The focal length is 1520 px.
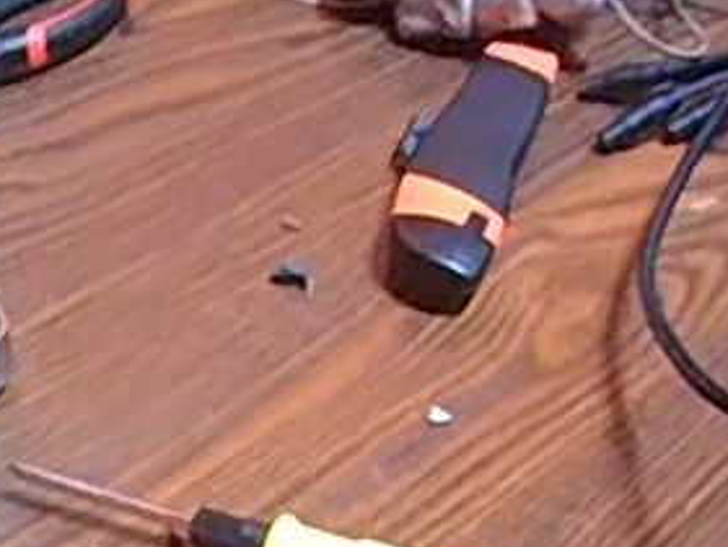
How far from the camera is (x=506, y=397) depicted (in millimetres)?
470

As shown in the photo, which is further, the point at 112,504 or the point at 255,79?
the point at 255,79

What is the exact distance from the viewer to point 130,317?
49.5 cm

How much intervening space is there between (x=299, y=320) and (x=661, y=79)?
17.0cm

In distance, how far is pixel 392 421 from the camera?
1.532 feet

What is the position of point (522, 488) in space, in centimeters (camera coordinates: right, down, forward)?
(4.7, 6.3, 44.8)

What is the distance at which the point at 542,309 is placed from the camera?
1.643 ft

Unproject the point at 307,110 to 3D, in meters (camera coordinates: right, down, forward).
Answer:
(-0.022, -0.062, 0.578)

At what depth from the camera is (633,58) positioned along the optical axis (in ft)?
1.863

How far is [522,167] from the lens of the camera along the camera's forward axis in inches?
21.93

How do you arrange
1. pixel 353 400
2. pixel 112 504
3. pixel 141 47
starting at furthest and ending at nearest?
pixel 141 47 → pixel 353 400 → pixel 112 504

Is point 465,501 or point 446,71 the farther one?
point 446,71

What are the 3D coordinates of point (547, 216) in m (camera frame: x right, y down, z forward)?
(0.065, -0.020, 0.536)

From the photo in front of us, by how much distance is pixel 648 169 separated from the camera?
54.8 centimetres

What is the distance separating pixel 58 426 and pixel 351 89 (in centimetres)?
19.6

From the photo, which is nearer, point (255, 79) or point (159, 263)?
point (159, 263)

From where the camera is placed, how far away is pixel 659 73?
564mm

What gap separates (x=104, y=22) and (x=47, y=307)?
0.496ft

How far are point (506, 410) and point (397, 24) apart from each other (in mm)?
196

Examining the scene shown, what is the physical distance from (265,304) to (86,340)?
60mm

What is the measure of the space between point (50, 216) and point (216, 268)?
6.2 cm

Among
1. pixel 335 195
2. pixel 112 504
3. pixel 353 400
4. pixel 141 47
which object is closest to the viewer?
pixel 112 504

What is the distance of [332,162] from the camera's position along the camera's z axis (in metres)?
0.557
